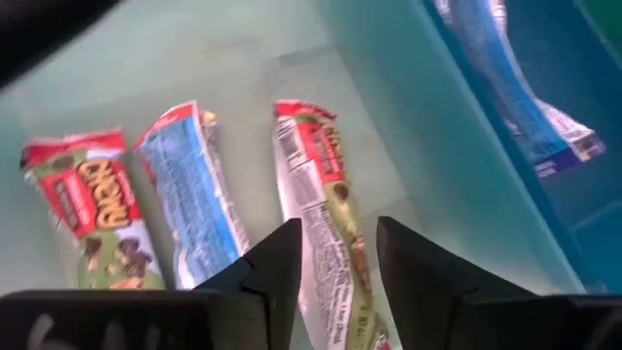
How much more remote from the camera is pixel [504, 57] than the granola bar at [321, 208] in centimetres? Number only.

4.0

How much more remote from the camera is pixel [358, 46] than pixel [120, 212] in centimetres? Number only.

4.6

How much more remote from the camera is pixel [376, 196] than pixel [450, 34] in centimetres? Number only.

4.9

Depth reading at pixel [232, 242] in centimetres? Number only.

14.1

